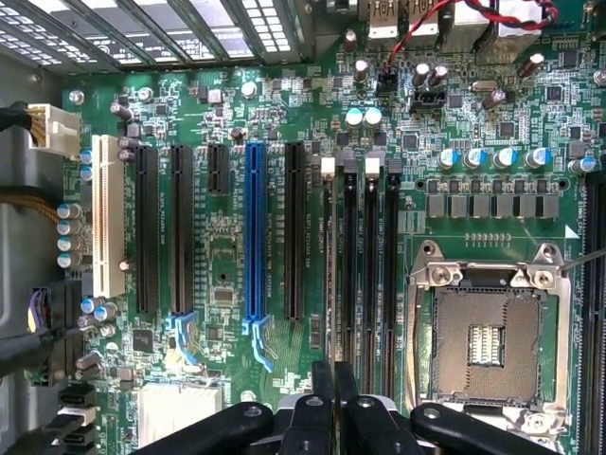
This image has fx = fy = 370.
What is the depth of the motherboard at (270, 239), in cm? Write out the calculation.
Physical span: about 27.4 cm
Endpoints: (61, 239), (598, 239)
Span in pixels = 598 - 61 = 537 px
Depth = focal length * physical span / span in pixels = 370 * 27.4 / 537 = 18.9 cm
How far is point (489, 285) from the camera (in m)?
0.184
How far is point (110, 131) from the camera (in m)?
0.208
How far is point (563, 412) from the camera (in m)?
0.180
